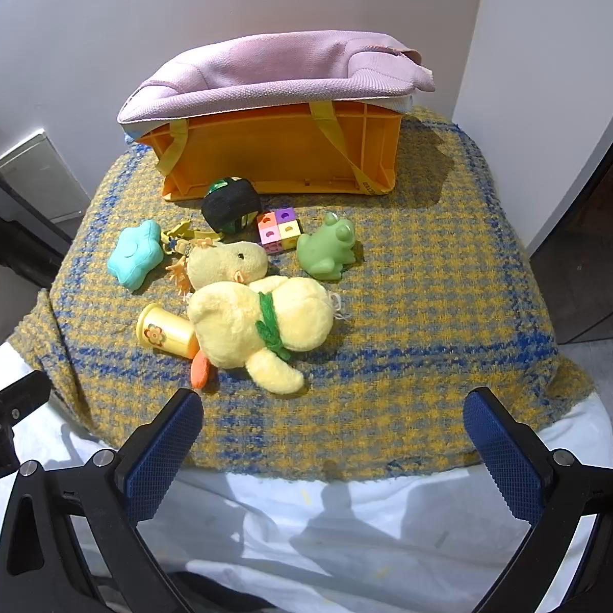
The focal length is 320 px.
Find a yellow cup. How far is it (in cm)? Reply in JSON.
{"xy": [164, 331], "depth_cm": 24.1}
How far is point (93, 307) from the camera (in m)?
0.288
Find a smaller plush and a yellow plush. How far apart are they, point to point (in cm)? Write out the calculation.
Smaller plush: at (136, 252), depth ~ 28.9 cm
Yellow plush: at (235, 328), depth ~ 22.0 cm
Gap in the image plane ~ 15.7 cm
Depth gap = 28.9 - 22.0 = 6.9 cm
Total distance = sqrt(gap in the image plane**2 + depth gap**2) = sqrt(15.7**2 + 6.9**2) = 17.1 cm
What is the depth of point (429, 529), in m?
0.183
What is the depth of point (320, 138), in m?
0.282
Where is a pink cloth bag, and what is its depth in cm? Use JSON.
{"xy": [309, 66], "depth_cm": 33.0}
